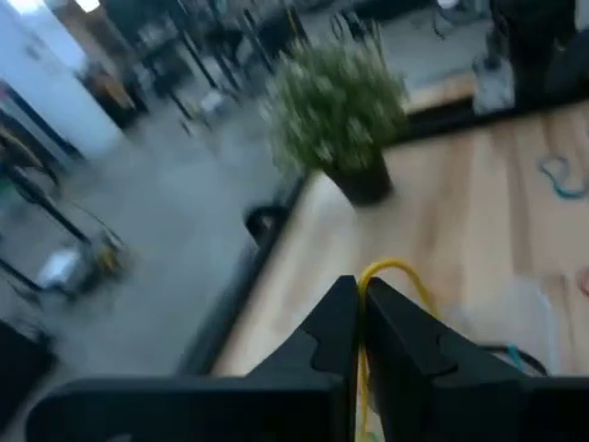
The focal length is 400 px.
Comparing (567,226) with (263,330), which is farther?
(263,330)

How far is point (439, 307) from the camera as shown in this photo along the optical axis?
37.1cm

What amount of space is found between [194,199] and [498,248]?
291.0 centimetres

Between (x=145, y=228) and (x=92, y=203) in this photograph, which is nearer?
(x=145, y=228)

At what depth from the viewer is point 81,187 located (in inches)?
193.35

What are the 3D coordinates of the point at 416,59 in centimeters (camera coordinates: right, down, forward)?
(89.9, -118.6, 286.1)

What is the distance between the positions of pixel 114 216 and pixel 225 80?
1762 millimetres

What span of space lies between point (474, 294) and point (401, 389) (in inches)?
13.10

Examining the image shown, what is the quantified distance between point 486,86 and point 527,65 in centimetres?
8.8

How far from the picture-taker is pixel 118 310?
2.46m

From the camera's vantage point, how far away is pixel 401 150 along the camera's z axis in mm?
605

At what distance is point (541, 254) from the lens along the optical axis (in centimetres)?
35.4

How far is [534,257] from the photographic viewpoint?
0.36 meters

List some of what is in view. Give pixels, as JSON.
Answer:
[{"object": "strand", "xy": [361, 361]}, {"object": "yellow rubber band", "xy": [399, 276]}]

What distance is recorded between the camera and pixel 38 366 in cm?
229.0

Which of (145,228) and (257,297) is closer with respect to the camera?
(257,297)

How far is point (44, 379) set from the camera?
228.9 cm

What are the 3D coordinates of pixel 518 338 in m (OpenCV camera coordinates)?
(0.184, 0.096, 0.310)
